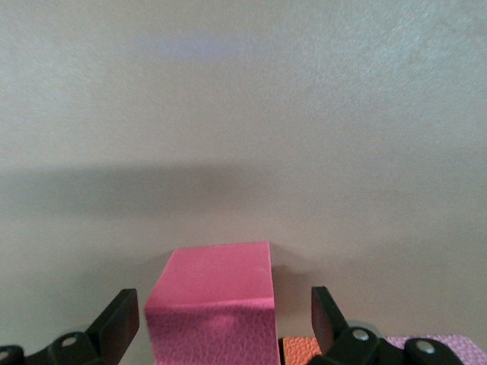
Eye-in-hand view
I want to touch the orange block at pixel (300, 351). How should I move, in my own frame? I'd say 1.8 inches to the right, 2.0 inches down and 0.7 inches forward.
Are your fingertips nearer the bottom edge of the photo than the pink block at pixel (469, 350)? No.
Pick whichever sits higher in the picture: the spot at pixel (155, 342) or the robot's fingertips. The robot's fingertips are higher in the picture.
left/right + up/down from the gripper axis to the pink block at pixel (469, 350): 5.9 inches to the right and 1.7 inches down in the gripper's frame.
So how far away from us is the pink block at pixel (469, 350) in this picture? It's 7.1 inches away.
